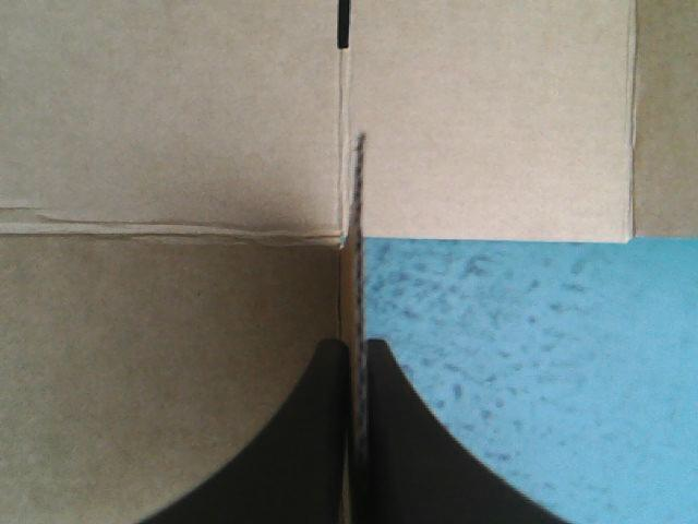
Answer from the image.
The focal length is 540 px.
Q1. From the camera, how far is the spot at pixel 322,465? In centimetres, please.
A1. That's 7.2 centimetres.

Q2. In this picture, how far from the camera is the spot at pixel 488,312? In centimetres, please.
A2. 21.3 centimetres or so.

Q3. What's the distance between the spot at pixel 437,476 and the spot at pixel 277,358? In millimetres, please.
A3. They're about 119 millimetres apart.

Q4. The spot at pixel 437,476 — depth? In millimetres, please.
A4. Around 70 millimetres.

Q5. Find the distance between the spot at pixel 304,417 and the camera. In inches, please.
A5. The depth is 3.4 inches.

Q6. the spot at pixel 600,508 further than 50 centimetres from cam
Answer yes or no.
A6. No.

